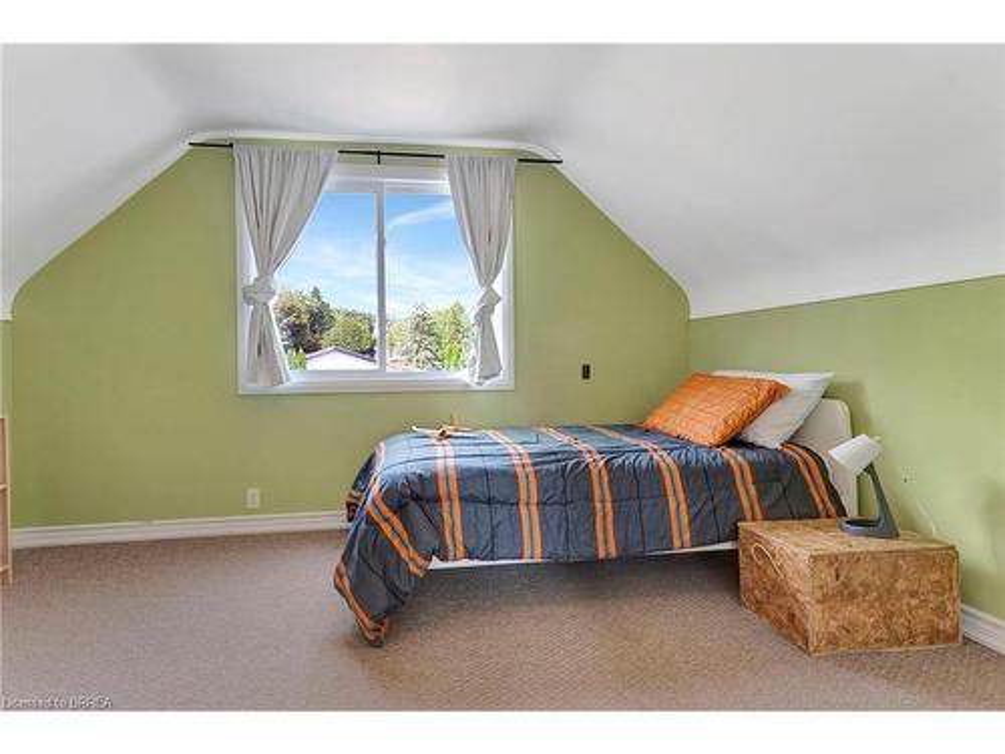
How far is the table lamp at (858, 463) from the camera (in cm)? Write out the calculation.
Edge pixels: (859, 434), (881, 538)
Physical size ≈ 39.6 cm
Size in pixels = √((881 - 859)² + (538 - 434)²) = 106 px
Focal length ≈ 620 px
Depth = focal length · physical size / size in pixels = 620 · 39.6 / 106 = 231.6 cm
